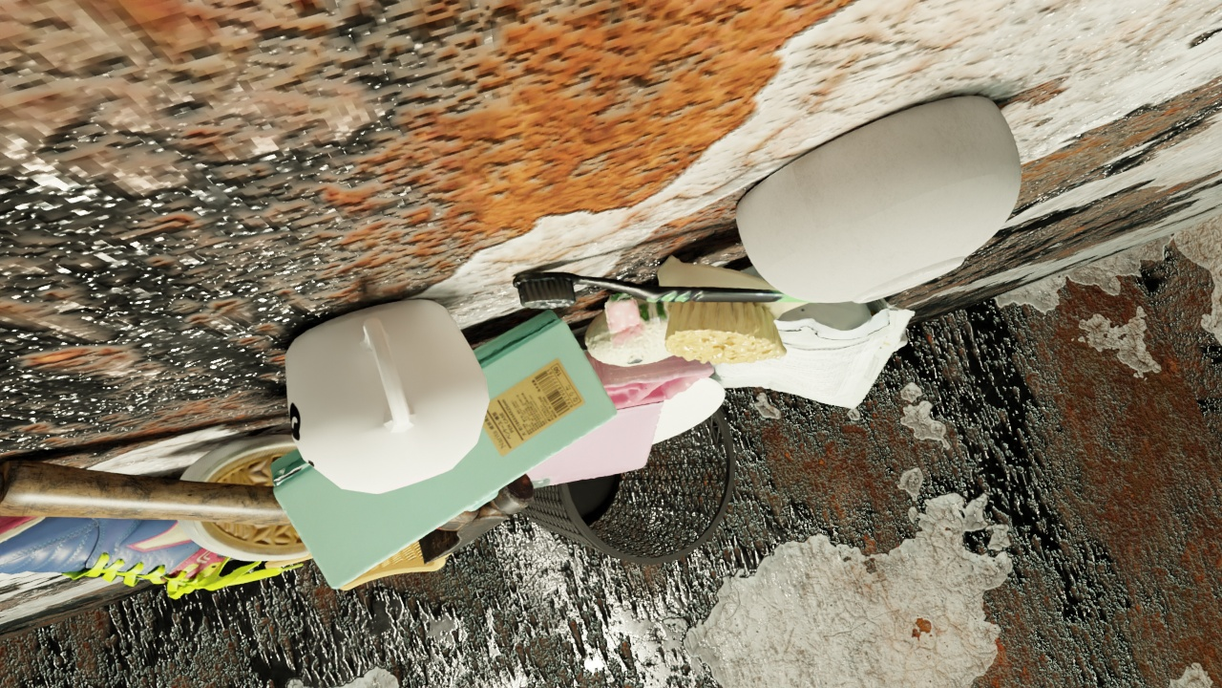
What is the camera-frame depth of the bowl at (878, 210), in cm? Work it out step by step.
Opposite edges: (747, 255), (1016, 144)
Physical size across the line of sight ≈ 14.2 cm
Apparent size = √((1016 − 747)² + (255 − 144)²) = 291 px
Focal length ≈ 880 px
Depth = focal length × physical size ÷ apparent size = 880 × 14.2 ÷ 291 = 42.9 cm
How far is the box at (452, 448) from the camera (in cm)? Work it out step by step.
Opposite edges: (275, 498), (568, 326)
Physical size across the line of sight ≈ 19.2 cm
Apparent size = √((568 − 275)² + (498 − 326)²) = 340 px
Depth = focal length × physical size ÷ apparent size = 880 × 19.2 ÷ 340 = 49.7 cm
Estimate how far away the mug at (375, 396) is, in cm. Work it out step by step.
Opposite edges: (286, 396), (489, 396)
Physical size across the line of sight ≈ 9.1 cm
Apparent size = 489 − 286 = 203 px
Depth = focal length × physical size ÷ apparent size = 880 × 9.1 ÷ 203 = 39.4 cm
